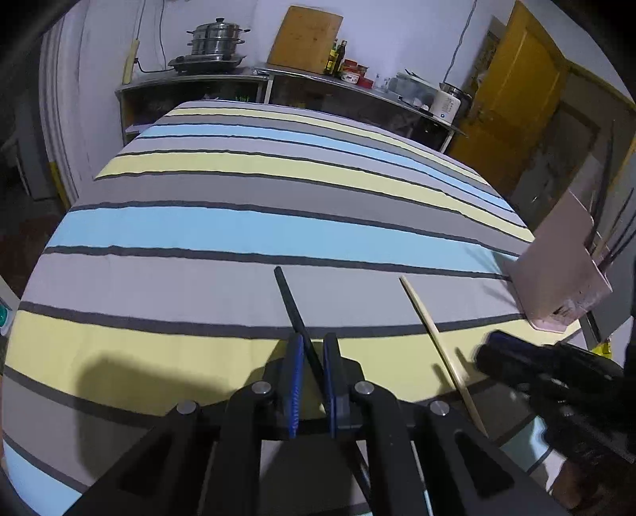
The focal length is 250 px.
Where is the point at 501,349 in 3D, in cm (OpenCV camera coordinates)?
(10.8, 4.2, 10.6)

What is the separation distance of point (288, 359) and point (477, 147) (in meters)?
1.822

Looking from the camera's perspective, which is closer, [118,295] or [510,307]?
[118,295]

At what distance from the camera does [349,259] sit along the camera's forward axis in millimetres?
179

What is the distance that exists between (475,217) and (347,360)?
337 millimetres

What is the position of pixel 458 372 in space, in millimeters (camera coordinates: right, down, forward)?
(101, 67, 141)

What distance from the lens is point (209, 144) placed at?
24.2 cm

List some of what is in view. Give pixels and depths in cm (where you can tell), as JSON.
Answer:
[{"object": "table", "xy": [238, 230], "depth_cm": 16.9}, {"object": "pink basket", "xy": [556, 274]}]

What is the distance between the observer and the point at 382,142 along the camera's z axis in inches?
15.59

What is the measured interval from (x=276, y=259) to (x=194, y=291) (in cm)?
5.8

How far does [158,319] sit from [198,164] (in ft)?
0.567

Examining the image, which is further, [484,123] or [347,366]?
[484,123]

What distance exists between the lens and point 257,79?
774 millimetres

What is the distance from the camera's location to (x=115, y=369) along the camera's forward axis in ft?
0.294

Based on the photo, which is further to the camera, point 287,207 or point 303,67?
point 303,67

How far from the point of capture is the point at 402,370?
13.5 cm

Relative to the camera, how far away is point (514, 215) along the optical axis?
16.57 inches

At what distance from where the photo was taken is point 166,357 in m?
0.105
